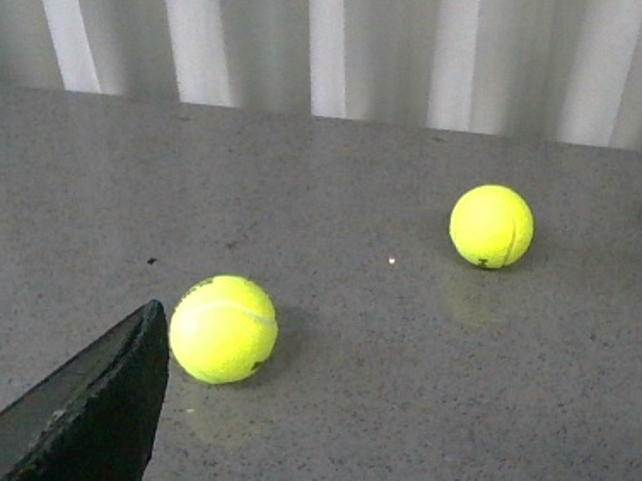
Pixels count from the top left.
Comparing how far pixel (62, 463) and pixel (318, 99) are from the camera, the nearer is pixel (62, 463).
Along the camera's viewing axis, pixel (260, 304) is 17.6 inches out.
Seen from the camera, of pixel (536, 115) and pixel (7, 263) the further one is pixel (536, 115).
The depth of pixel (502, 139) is 29.3 inches.
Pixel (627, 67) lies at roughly 26.0 inches from the camera.
